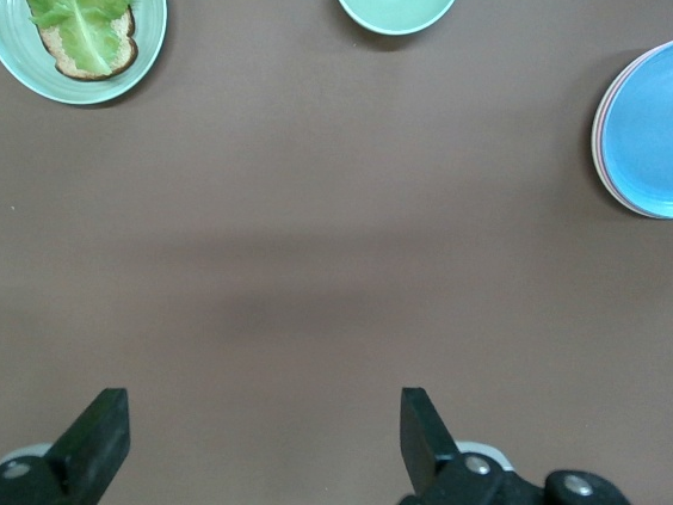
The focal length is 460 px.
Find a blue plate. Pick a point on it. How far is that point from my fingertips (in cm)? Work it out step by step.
Where the fingertips would meet: pixel (265, 398), depth ≈ 16.4 cm
Blue plate: pixel (637, 137), depth ≈ 52.6 cm
Ahead = object depth - fingertip depth = 52.6 - 16.4 = 36.2 cm
Right of the fingertips ≈ 40.4 cm
Down from the fingertips ≈ -16.1 cm
Straight-line distance = √(ahead² + right² + down²) = √(36.2² + 40.4² + (-16.1)²) = 56.6 cm
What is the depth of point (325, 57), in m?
0.519
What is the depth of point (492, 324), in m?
0.575
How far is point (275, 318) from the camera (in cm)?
57.4
